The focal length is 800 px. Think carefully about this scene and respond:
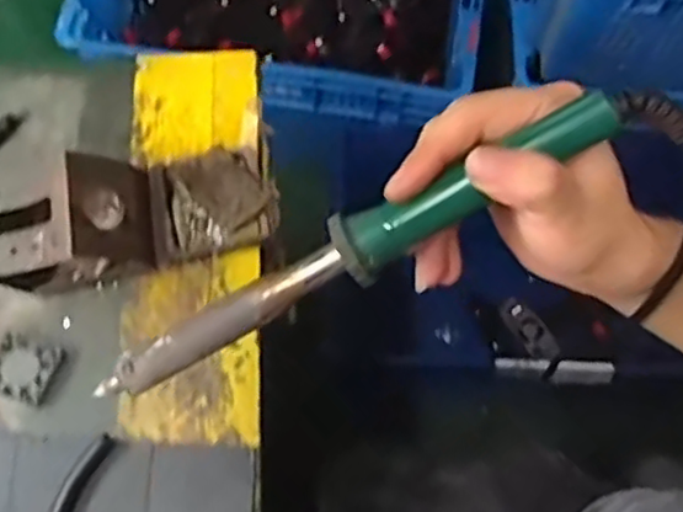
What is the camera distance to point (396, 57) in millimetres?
1230

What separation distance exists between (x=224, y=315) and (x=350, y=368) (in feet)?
2.64

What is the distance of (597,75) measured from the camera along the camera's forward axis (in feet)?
3.51

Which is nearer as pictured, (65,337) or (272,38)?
(65,337)

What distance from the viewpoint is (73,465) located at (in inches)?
19.62

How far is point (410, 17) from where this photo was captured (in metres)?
1.24

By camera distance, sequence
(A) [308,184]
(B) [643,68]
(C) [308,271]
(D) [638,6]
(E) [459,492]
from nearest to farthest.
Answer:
(C) [308,271] → (E) [459,492] → (D) [638,6] → (B) [643,68] → (A) [308,184]

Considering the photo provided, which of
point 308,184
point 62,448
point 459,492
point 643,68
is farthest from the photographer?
point 308,184

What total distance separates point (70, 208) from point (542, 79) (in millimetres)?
772

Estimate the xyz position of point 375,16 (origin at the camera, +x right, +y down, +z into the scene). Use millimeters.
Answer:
(53, -366, 1219)

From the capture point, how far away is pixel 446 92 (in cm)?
110.7

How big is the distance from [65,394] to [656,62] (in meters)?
0.84

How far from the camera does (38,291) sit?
0.53 m

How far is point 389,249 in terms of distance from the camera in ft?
1.12

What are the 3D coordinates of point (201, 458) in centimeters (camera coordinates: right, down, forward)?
(-8.8, 12.7, 50.3)

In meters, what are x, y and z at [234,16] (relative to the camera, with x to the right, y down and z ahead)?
(-0.167, -0.374, 1.249)

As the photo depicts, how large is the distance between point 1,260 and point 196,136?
0.17m

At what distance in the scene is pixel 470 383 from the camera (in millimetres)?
1190

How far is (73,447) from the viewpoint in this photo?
1.644ft

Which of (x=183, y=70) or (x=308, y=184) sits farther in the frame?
(x=308, y=184)

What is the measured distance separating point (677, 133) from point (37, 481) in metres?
0.41

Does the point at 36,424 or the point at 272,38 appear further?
the point at 272,38

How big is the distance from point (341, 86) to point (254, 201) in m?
0.60
